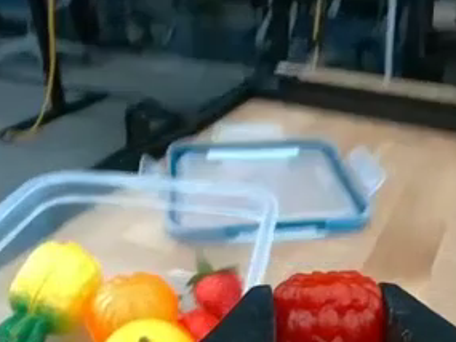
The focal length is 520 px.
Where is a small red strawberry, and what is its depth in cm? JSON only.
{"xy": [215, 283], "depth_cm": 31.7}
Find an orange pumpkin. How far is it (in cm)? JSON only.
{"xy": [136, 296], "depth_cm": 28.8}
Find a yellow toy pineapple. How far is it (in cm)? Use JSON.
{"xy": [58, 278], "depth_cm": 29.5}
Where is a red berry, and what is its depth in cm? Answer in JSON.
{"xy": [328, 304], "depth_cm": 9.3}
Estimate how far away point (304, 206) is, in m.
0.45
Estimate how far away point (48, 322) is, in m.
0.29
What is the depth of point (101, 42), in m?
3.89
